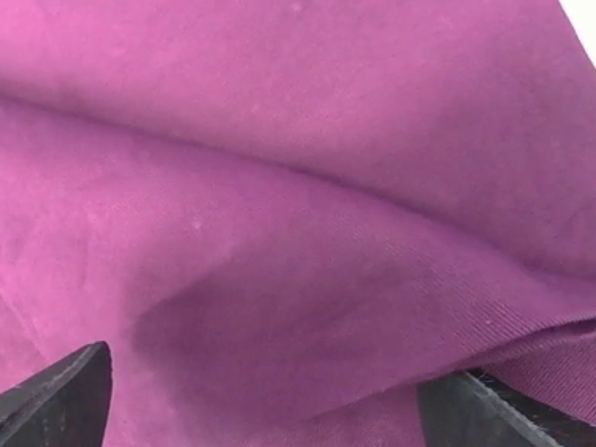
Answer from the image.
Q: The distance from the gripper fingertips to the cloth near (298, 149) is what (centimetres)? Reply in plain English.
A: My estimate: 5.1 centimeters.
